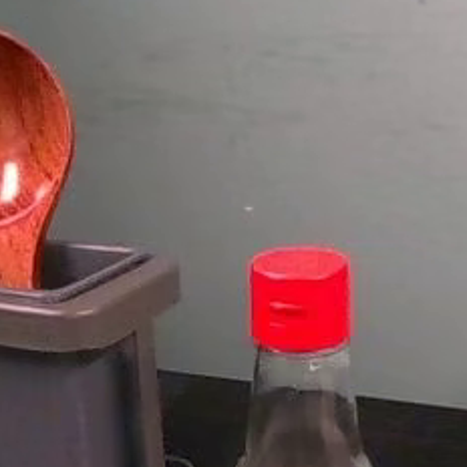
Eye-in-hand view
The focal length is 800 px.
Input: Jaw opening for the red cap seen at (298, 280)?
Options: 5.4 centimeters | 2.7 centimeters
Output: 2.7 centimeters
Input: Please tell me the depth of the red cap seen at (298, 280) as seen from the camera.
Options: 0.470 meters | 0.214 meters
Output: 0.214 meters
